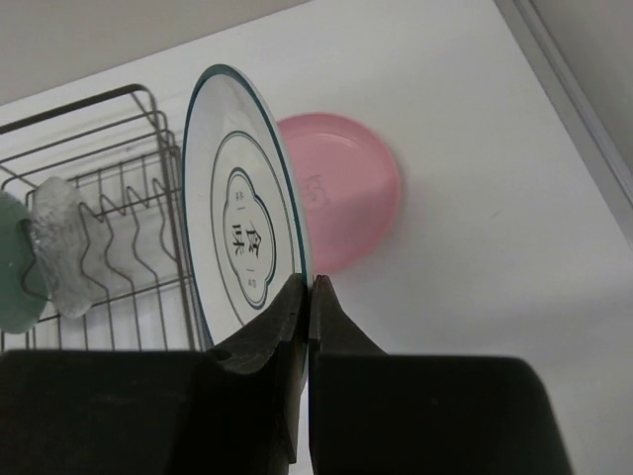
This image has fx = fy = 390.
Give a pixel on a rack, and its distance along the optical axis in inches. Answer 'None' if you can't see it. x=119, y=257, 18.6 inches
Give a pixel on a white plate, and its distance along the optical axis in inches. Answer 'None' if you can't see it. x=242, y=213, 7.8 inches
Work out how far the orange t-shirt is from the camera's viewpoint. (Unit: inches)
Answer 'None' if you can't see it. None
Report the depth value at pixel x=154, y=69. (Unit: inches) 21.7 inches
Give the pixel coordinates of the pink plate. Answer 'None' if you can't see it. x=346, y=188
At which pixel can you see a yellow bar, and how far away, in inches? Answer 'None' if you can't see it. None
